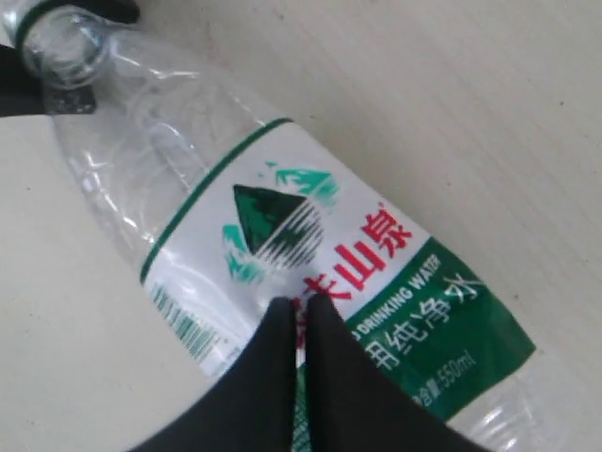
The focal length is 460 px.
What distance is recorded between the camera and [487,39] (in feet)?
0.449

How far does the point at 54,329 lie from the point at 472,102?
0.694 ft

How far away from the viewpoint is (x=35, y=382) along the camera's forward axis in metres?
0.237

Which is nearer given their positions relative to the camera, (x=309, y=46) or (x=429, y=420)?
(x=429, y=420)

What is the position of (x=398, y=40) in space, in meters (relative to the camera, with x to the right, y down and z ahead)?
(0.031, -0.052, 0.146)

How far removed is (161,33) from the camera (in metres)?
0.178

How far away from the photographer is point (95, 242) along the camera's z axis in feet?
0.683

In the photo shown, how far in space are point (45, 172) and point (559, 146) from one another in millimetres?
206

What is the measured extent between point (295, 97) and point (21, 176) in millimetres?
143

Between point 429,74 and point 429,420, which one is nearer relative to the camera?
point 429,420

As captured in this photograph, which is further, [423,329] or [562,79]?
[562,79]

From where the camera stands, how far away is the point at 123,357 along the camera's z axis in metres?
0.212

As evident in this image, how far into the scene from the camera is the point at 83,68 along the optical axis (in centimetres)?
14.9

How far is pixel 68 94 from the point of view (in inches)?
5.85

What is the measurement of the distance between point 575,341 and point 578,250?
0.092ft

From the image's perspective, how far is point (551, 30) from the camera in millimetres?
130

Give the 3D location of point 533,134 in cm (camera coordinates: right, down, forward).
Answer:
(6.8, -2.1, 13.6)

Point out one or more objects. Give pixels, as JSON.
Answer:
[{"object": "bottle", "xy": [274, 217]}]
